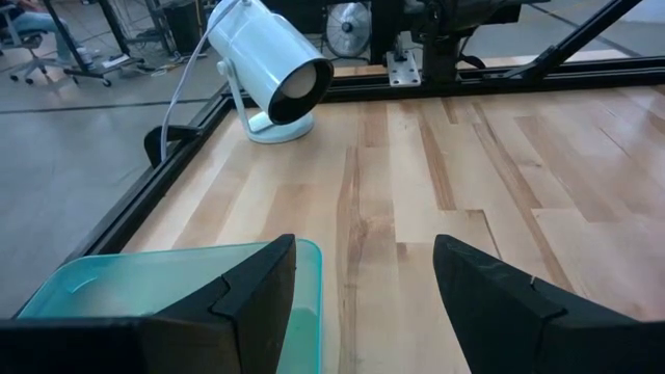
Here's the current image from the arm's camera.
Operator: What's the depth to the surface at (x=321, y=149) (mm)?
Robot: It's 471 millimeters away.
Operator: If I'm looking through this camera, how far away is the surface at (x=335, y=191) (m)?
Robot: Estimated at 0.389 meters.
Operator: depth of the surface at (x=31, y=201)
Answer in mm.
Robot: Roughly 2090 millimeters from the viewpoint.
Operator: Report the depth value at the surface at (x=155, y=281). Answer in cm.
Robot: 30.4 centimeters from the camera.
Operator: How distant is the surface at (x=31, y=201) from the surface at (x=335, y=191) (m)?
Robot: Somewhere around 2.556 meters.
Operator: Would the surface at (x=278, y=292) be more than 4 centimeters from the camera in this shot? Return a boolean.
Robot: True
